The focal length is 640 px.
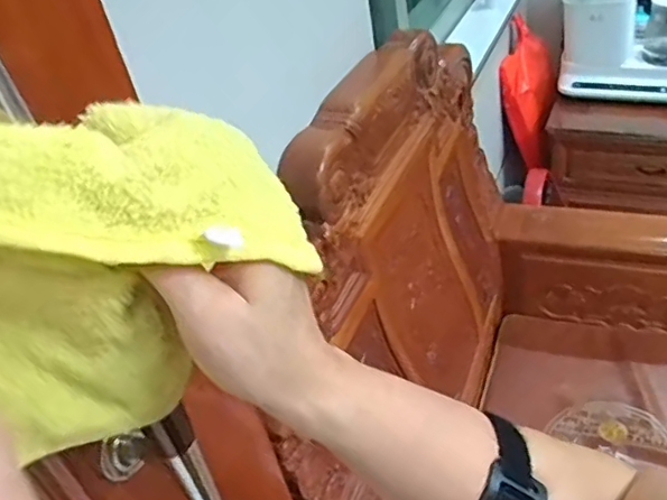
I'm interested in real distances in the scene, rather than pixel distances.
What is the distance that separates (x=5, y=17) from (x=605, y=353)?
3.982 feet

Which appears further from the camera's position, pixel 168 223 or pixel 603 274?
pixel 603 274

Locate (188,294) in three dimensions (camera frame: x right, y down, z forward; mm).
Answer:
(-56, 17, 266)

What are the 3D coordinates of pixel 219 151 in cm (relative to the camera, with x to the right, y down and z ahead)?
(-4.8, -4.3, 28.4)

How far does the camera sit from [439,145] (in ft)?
3.151

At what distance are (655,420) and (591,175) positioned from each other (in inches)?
28.74

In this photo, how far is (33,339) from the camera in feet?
0.939

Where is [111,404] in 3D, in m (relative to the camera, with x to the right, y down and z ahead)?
(-0.098, 0.069, 0.308)

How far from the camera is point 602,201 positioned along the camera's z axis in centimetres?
158.9

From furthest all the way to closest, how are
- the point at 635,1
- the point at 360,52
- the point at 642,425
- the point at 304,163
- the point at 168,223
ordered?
1. the point at 635,1
2. the point at 642,425
3. the point at 360,52
4. the point at 304,163
5. the point at 168,223

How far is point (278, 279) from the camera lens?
0.916ft

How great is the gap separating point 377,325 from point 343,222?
0.183 meters

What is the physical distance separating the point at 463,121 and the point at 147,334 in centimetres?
88.6

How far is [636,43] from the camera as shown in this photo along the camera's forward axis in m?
1.516

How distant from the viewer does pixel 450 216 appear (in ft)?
3.430

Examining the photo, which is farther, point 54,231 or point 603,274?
point 603,274

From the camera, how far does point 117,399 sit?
0.308 meters

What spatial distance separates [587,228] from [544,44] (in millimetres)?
671

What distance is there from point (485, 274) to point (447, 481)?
2.838 feet

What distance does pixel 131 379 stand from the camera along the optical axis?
0.303 metres

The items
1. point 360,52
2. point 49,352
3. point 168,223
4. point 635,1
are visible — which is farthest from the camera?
point 635,1

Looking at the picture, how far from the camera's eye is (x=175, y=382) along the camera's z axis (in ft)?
1.031

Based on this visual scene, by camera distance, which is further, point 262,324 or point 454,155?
point 454,155
